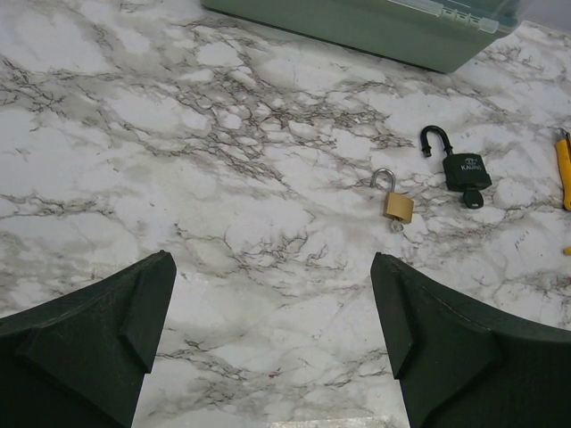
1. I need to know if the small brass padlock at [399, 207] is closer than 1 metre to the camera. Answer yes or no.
yes
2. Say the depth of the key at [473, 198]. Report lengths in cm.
approximately 47.0 centimetres
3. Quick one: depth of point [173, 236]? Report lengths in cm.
approximately 36.8 centimetres
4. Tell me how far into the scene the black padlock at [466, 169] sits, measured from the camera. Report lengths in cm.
approximately 47.1 centimetres
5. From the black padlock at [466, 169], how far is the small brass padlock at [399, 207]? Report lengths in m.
approximately 0.117 metres
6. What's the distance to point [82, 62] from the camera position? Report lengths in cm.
approximately 39.8 centimetres
